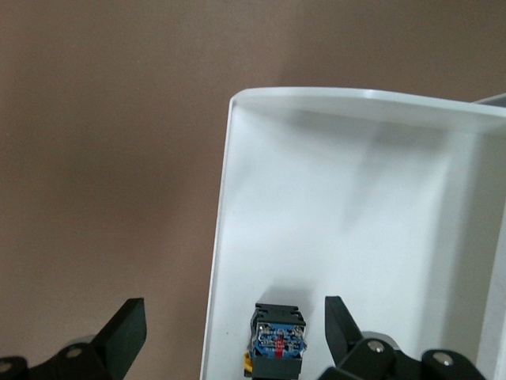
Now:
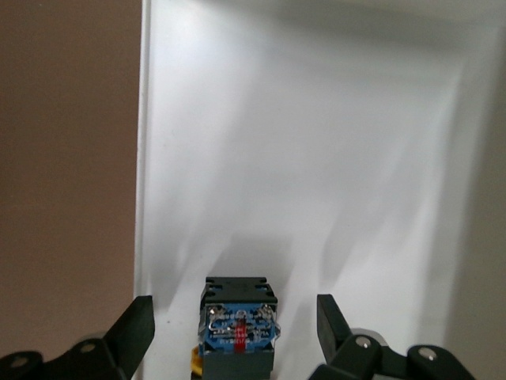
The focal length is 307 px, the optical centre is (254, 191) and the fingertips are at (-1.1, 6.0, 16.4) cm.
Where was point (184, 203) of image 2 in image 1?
[244, 251]
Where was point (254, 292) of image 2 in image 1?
[289, 317]
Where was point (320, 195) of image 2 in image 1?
[340, 250]
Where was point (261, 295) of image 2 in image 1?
[294, 319]
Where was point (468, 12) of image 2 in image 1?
[452, 123]
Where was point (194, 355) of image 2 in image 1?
[245, 358]
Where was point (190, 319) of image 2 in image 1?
[242, 332]
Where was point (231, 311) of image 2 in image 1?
[274, 329]
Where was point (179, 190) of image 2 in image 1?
[241, 241]
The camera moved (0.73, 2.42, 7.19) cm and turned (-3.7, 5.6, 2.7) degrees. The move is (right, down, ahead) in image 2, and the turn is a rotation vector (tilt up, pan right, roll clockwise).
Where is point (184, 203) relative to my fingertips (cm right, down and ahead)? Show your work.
Same point in image 1: (244, 251)
Lens distortion: small
Corrected for the turn = (244, 251) rotated by (3.7, -5.6, -2.7) degrees = (216, 232)
Shift in x = 216 - 184 = 32 px
Pixels from centre = 216 - 254 = -38 px
Depth = (focal length * move right - pixels from centre * move ahead) / shift = (307 * 0.73 - (-38) * 7.19) / 32 = (224.11 - (-273.22)) / 32 = 497.33 / 32 = 15.5 cm
Right of the camera = (x - centre x) * depth / focal length = (184 - 254) * 15.5 / 307 = -3.5 cm
Down from the camera = (y - centre y) * depth / focal length = (203 - 191) * 15.5 / 307 = 0.6 cm
From the fingertips = (right, down, depth) - fingertips = (-3.5, 0.6, 15.5) - (-1.1, 6.0, 16.4) = (-2.4, -5.4, -0.9) cm
Between the fingers? no
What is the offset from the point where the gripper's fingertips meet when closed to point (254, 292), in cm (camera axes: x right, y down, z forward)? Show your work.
Same point in image 1: (289, 317)
Lens distortion: small
Corrected for the turn = (289, 317) rotated by (3.7, -5.6, -2.7) degrees = (264, 293)
Shift in x = 264 - 254 = 10 px
Pixels from centre = 264 - 254 = 10 px
Depth = (focal length * move right - pixels from centre * move ahead) / shift = (307 * 0.73 - 10 * 7.19) / 10 = (224.11 - 71.9) / 10 = 152.21 / 10 = 15.2 cm
Right of the camera = (x - centre x) * depth / focal length = (254 - 254) * 15.2 / 307 = 0.0 cm
Down from the camera = (y - centre y) * depth / focal length = (292 - 191) * 15.2 / 307 = 5.0 cm
From the fingertips = (right, down, depth) - fingertips = (0.0, 5.0, 15.2) - (-1.1, 6.0, 16.4) = (1.1, -1.0, -1.2) cm
Between the fingers? maybe
